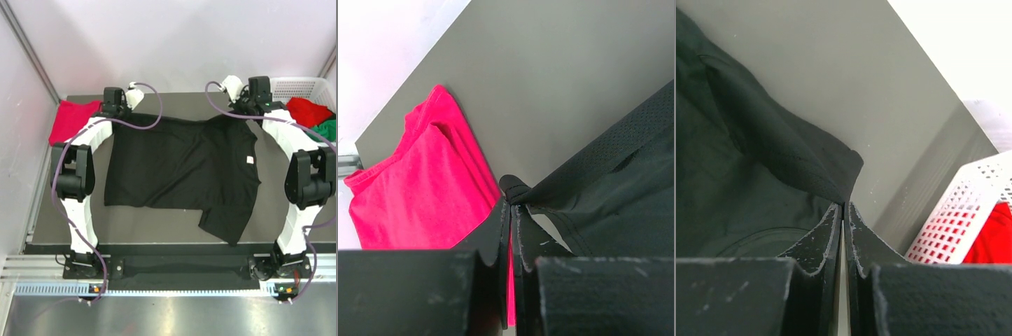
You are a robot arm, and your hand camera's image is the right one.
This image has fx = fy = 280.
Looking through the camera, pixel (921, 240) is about 13.0 in away.
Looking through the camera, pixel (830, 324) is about 2.7 in away.
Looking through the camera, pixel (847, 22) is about 12.0 in away.
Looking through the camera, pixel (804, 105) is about 11.4 in away.
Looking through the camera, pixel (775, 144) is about 9.5 in away.
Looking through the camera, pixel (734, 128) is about 10.2 in away.
